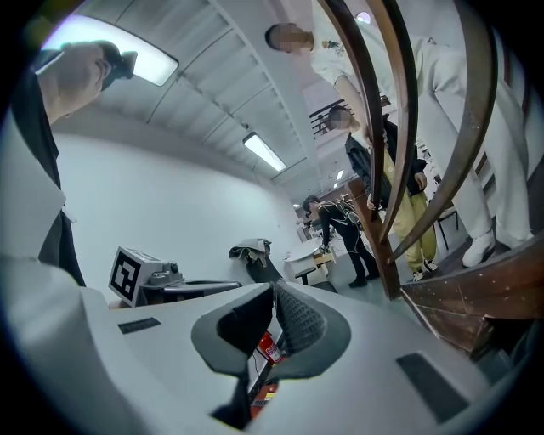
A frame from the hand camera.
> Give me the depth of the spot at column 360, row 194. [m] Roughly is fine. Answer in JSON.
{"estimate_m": 1.1}
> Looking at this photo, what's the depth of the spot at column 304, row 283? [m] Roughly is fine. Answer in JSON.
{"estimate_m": 1.4}
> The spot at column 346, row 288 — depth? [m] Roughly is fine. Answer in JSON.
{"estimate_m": 1.6}
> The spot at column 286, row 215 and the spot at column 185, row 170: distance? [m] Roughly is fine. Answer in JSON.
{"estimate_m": 2.6}
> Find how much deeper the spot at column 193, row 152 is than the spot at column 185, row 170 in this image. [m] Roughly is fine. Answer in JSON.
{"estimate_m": 0.2}
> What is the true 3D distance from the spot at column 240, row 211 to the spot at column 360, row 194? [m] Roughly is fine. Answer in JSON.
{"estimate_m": 1.4}
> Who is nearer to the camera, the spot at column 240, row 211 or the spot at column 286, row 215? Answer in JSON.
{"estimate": "spot at column 240, row 211"}
